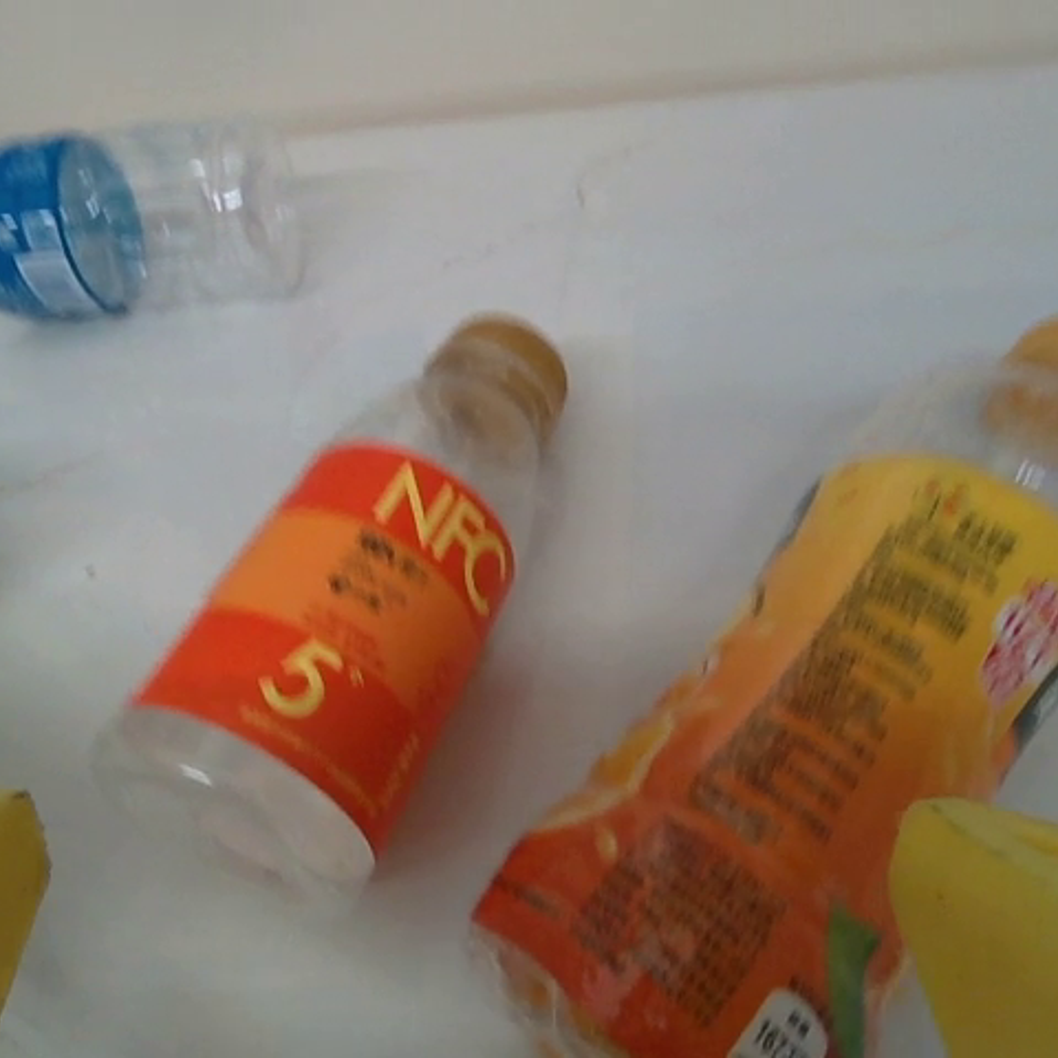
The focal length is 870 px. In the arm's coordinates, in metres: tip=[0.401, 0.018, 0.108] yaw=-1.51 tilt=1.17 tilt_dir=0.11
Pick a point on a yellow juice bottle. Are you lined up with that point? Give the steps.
Yellow juice bottle: at (812, 728)
Where the gripper would land, going straight down: (502, 950)
Gap right in the image ≈ 0.052 m
Gap up in the image ≈ 0.031 m
Image right, in the arm's axes = (cos(yaw), sin(yaw)) = (cos(-1.51), sin(-1.51)) = (0.061, -0.998)
Image up, in the arm's axes = (-sin(yaw), cos(yaw)) = (0.998, 0.061)
Move = gap right × image right + gap up × image up = 0.052 × (0.061, -0.998) + 0.031 × (0.998, 0.061) = (0.034, -0.050) m
Target = tip + move = (0.401, 0.018) + (0.034, -0.050) = (0.435, -0.032) m
Length of the move = √(0.034² + (-0.050)²) = 0.060 m
Lined up (within 0.02 m)? 0.060 ≥ 0.02, so no
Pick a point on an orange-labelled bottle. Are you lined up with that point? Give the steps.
Orange-labelled bottle: at (349, 638)
Where the gripper would land, going straight down: (502, 950)
Gap right in the image ≈ -0.027 m
Gap up in the image ≈ 0.055 m
Image right, in the arm's axes = (cos(yaw), sin(yaw)) = (cos(-1.51), sin(-1.51)) = (0.061, -0.998)
Image up, in the arm's axes = (-sin(yaw), cos(yaw)) = (0.998, 0.061)
Move = gap right × image right + gap up × image up = -0.027 × (0.061, -0.998) + 0.055 × (0.998, 0.061) = (0.053, 0.030) m
Target = tip + move = (0.401, 0.018) + (0.053, 0.030) = (0.454, 0.048) m
Length of the move = √(0.053² + 0.030²) = 0.061 m
Lined up (within 0.02 m)? 0.061 ≥ 0.02, so no
